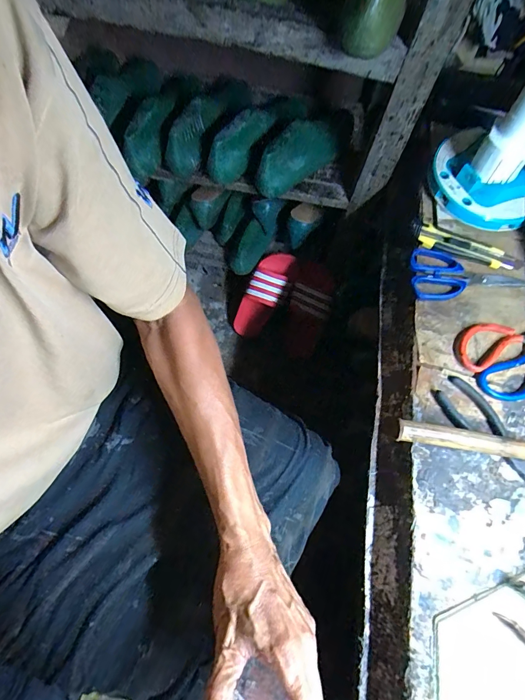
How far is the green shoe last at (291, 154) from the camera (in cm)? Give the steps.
Edges: (255, 185), (335, 131)
Physical size ≈ 19.9 cm
Size in pixels = √((335 − 255)² + (185 − 131)²) = 97 px
Focal length ≈ 370 px
Distance from the camera = focal length × physical size / size in pixels = 370 × 19.9 / 97 = 75.9 cm
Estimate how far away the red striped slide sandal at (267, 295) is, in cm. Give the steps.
Edges: (280, 252), (245, 337)
Physical size ≈ 24.9 cm
Size in pixels = √((280 − 245)² + (337 − 252)²) = 92 px
Distance from the camera = focal length × physical size / size in pixels = 370 × 24.9 / 92 = 100.1 cm
